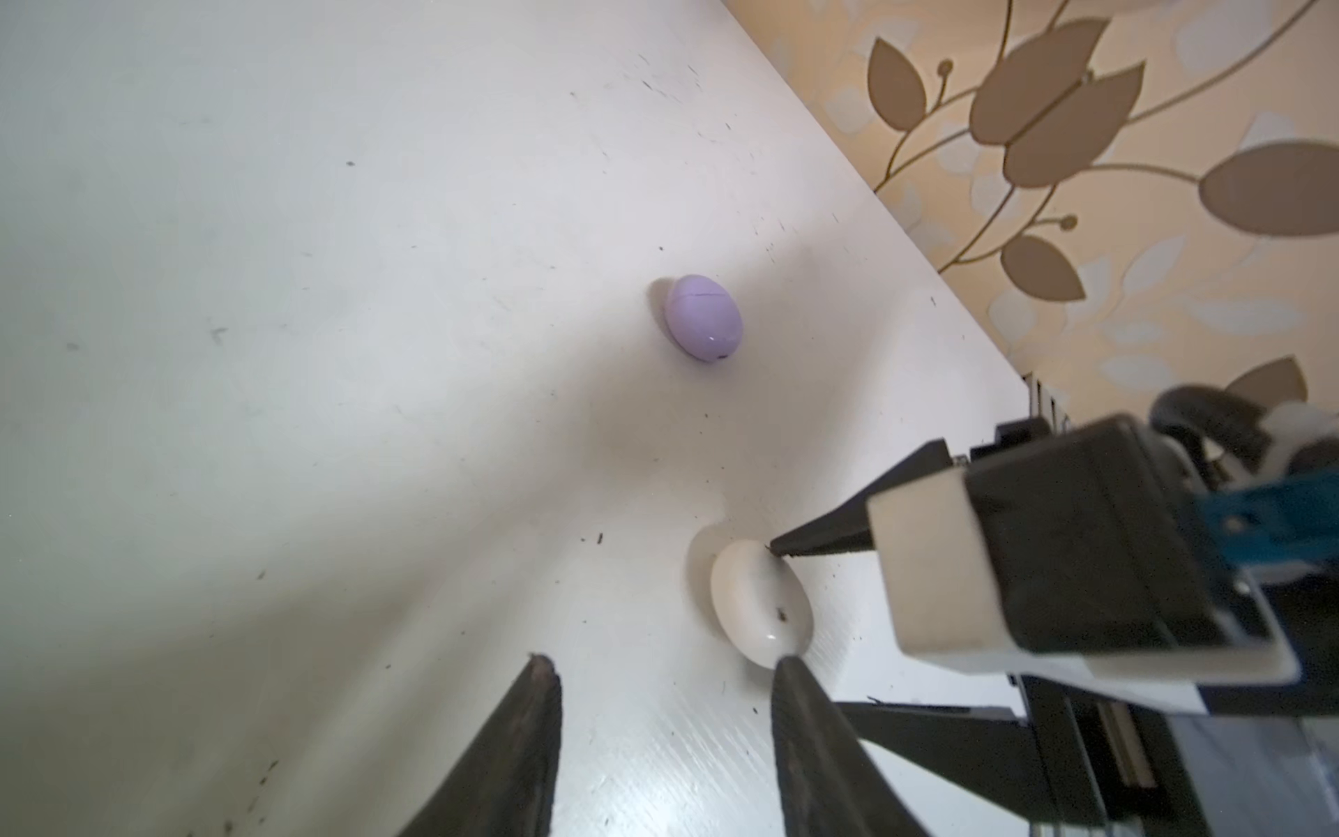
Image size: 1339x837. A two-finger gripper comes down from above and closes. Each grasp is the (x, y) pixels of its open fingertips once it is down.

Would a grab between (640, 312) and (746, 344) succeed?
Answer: Yes

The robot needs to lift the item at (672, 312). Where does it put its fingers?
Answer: [[653, 278], [739, 372]]

